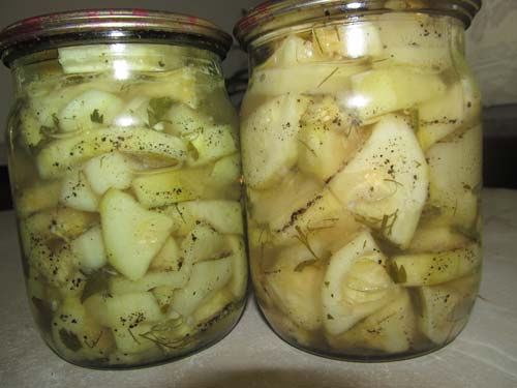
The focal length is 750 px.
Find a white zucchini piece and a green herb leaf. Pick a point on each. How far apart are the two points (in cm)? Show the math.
White zucchini piece: pixel (104, 145), depth ≈ 26.2 cm
Green herb leaf: pixel (95, 284), depth ≈ 26.9 cm
Difference across the image ≈ 5.0 cm
Depth difference = 26.9 − 26.2 = 0.7 cm
Straight-line distance = √(difference across the image² + depth difference²) = √(5.0² + 0.7²) = 5.0 cm
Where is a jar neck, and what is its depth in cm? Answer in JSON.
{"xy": [362, 40], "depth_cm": 25.5}
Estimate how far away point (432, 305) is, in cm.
26.6
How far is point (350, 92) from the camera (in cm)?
25.4
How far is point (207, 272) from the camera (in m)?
0.283
